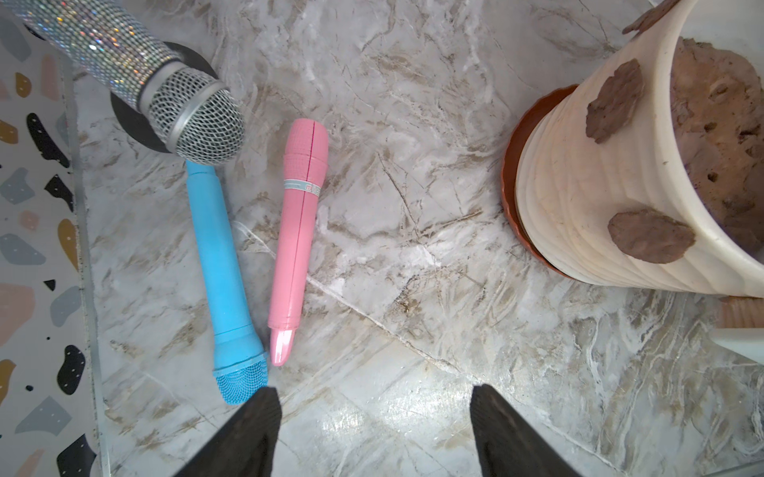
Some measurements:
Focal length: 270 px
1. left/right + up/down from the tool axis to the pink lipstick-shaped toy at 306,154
0.070 m to the left / 0.046 m up
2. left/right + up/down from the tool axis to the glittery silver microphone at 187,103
0.104 m to the left / 0.088 m up
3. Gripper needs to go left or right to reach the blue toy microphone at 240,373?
left
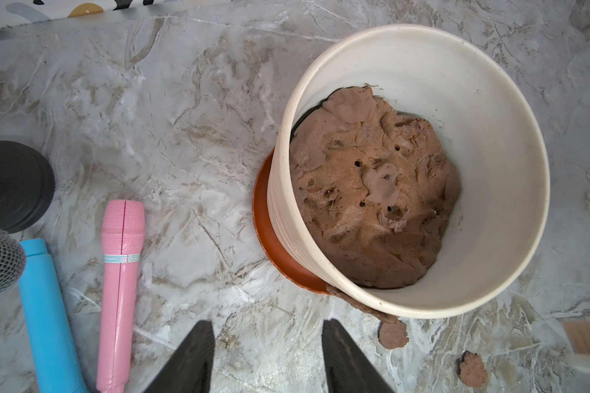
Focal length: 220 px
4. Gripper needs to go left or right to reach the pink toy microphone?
left
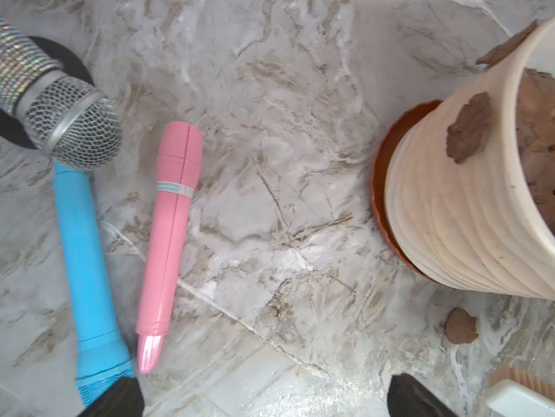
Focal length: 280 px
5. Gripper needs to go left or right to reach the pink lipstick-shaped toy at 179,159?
left
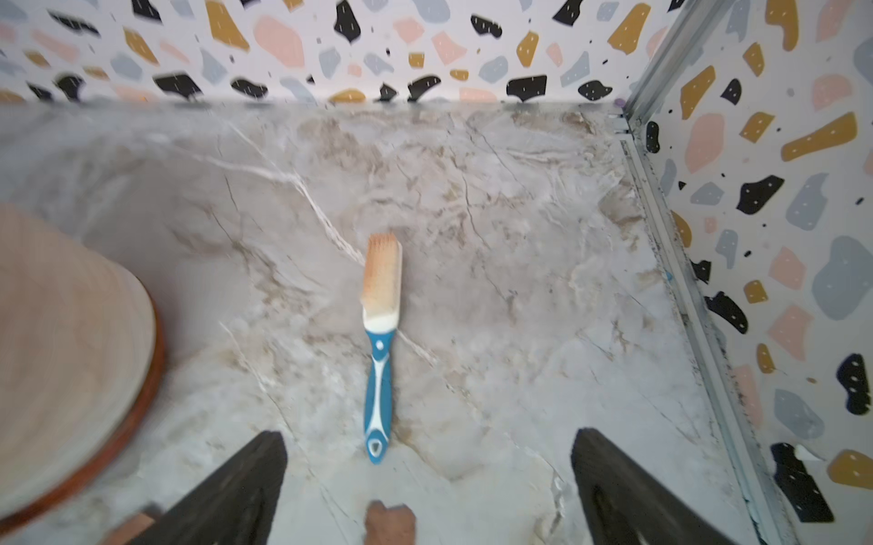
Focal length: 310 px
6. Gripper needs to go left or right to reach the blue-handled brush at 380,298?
left
